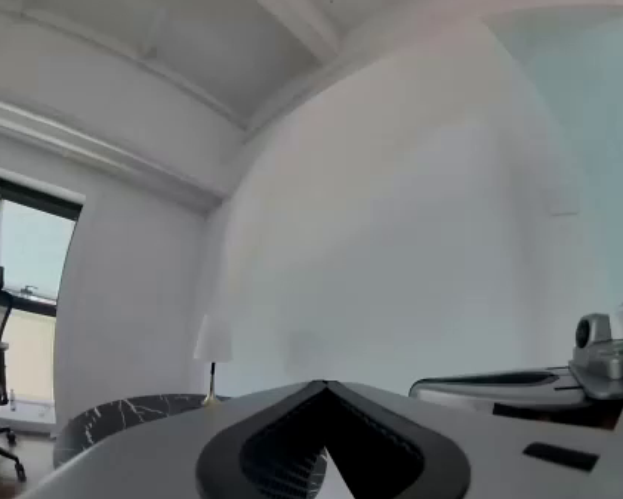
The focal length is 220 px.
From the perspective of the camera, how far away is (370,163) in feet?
2.892

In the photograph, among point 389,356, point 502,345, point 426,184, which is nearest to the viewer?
point 502,345

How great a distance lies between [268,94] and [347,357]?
264.7cm

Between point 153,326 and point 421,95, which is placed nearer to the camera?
point 421,95

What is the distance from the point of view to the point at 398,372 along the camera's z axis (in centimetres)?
57.0

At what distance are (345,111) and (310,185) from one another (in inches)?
18.24

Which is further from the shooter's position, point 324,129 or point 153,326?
point 153,326

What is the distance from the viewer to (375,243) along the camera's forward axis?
0.761 m

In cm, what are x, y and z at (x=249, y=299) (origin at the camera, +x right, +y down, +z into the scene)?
(-34.2, 27.2, 118.2)

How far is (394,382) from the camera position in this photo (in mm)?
567

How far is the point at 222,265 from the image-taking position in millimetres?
1514

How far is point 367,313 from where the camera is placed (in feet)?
2.303

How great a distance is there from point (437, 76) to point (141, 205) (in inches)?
86.51

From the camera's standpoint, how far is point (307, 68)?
1.888m

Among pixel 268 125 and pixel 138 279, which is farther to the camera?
pixel 268 125

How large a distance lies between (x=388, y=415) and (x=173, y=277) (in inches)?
81.74

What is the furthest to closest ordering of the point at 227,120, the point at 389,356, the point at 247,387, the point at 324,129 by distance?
the point at 227,120 > the point at 324,129 > the point at 247,387 > the point at 389,356

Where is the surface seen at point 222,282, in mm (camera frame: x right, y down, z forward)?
(-601, 214, 1449)

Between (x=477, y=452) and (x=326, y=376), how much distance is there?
0.804 metres

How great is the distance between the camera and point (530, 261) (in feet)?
1.383

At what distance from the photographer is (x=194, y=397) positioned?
0.807 meters

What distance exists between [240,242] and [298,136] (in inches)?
30.00

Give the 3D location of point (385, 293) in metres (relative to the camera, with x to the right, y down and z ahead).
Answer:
(0.237, 0.141, 0.681)
